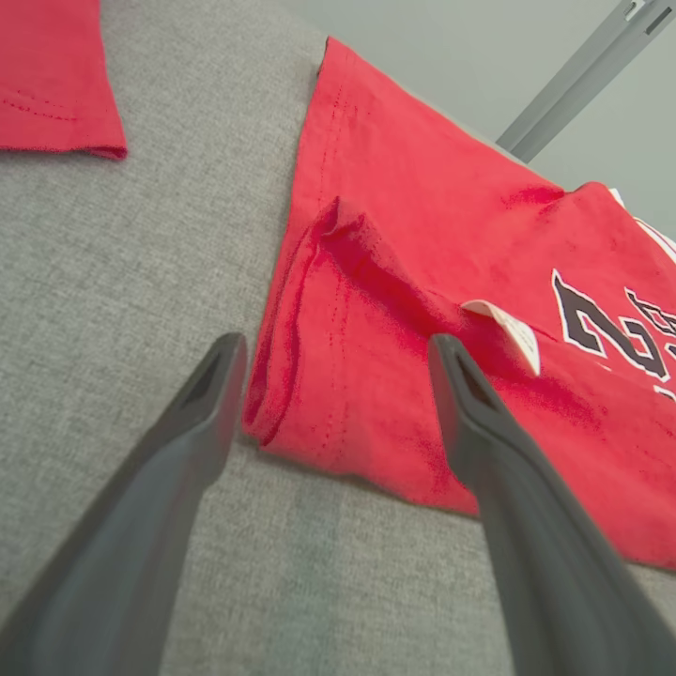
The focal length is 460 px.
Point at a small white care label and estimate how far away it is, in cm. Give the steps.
Location: (479, 306)
Edge pixels: (477, 299), (539, 358)
Span in the image = √((539 − 477)² + (358 − 299)²) = 86 px
True span ≈ 3.1 cm
Depth = focal length × true span / span in the image = 460 × 3.1 / 86 = 16.6 cm
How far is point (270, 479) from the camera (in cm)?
11.8
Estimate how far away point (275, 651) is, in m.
0.101
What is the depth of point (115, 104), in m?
0.150
